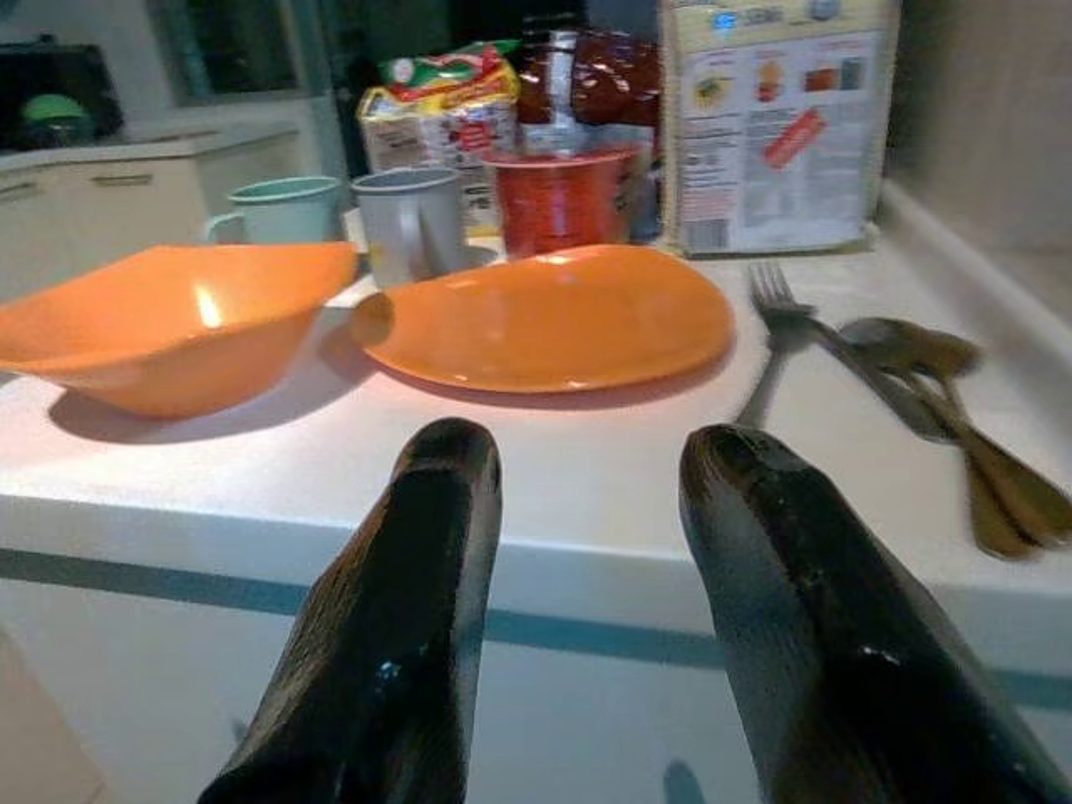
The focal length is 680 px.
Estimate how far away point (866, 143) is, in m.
0.450
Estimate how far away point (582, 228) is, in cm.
50.3
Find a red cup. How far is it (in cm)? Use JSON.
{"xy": [563, 198], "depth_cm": 48.9}
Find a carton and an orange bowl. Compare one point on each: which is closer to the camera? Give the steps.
Carton: pixel (769, 119), depth: about 45.4 cm
Orange bowl: pixel (166, 325), depth: about 40.5 cm
Compare the depths: 40.5 < 45.4
Answer: orange bowl
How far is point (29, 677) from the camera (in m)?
0.402
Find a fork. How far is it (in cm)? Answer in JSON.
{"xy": [773, 342], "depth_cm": 35.7}
